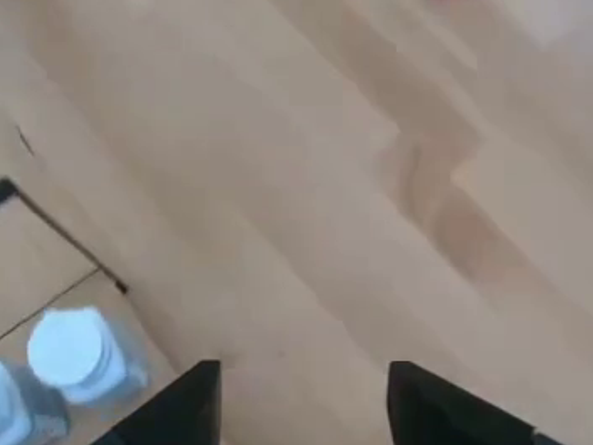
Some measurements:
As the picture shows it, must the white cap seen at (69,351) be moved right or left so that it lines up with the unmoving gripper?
right
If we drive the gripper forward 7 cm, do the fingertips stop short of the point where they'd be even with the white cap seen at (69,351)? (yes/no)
yes
